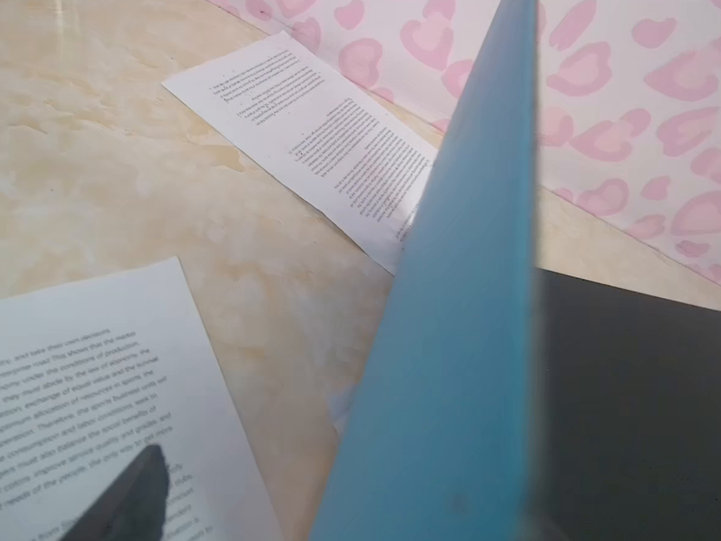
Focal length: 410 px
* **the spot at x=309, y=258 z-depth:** 32.9 cm
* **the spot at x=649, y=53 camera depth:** 48.0 cm
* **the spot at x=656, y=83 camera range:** 50.0 cm
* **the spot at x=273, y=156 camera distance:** 36.9 cm
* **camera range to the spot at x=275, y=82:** 43.2 cm
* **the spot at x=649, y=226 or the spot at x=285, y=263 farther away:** the spot at x=649, y=226
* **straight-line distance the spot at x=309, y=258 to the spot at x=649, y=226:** 53.6 cm
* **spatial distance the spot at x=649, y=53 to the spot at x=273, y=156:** 42.9 cm
